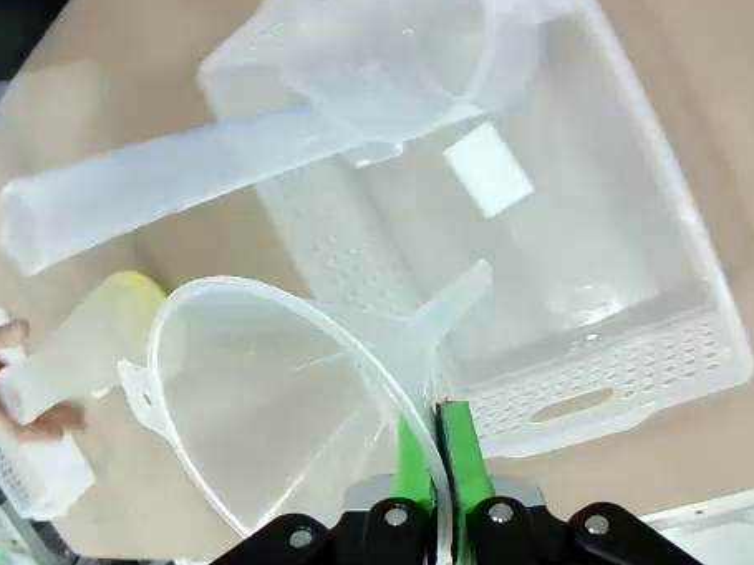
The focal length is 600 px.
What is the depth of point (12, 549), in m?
1.514
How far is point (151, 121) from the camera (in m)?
0.458
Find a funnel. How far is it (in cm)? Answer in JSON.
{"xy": [277, 391], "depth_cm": 18.8}
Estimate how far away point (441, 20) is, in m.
0.344
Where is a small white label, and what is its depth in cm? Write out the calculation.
Pixel: (484, 163)
Edge pixels: (466, 136), (511, 204)
Apparent span = √((511 − 466)² + (204 − 136)²) = 82 px
Physical span ≈ 5.0 cm
Depth = focal length × physical span / apparent span = 600 × 5.0 / 82 = 36.6 cm
